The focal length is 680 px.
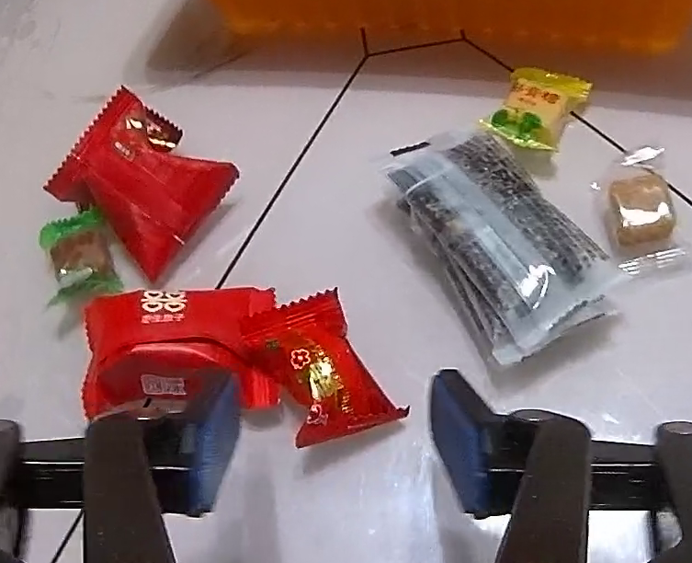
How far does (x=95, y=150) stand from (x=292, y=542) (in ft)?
0.526

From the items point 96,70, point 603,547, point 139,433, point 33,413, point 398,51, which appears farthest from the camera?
point 96,70

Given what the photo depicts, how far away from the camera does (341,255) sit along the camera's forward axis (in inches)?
9.57

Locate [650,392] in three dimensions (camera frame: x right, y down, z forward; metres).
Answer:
(0.093, 0.035, 0.195)

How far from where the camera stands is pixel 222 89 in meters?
0.305

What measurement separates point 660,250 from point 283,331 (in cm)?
13.0

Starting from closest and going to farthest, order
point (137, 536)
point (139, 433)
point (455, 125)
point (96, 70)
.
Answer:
point (137, 536)
point (139, 433)
point (455, 125)
point (96, 70)

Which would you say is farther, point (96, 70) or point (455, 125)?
point (96, 70)

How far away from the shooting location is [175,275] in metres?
0.252

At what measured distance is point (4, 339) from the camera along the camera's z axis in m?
0.249

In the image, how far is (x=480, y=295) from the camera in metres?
0.206

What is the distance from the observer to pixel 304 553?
7.46 inches

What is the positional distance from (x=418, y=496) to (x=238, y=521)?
0.178ft

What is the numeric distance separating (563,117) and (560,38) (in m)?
0.054

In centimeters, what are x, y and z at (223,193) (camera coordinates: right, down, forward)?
(-4.6, -3.3, 25.5)

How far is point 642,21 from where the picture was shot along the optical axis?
0.255 metres

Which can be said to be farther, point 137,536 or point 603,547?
point 603,547

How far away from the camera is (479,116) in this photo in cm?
26.8

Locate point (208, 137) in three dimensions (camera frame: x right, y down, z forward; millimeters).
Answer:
(-60, -62, 289)

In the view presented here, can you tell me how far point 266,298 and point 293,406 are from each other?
37 millimetres

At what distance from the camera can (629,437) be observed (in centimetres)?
18.9

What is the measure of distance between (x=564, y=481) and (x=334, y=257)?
171 mm
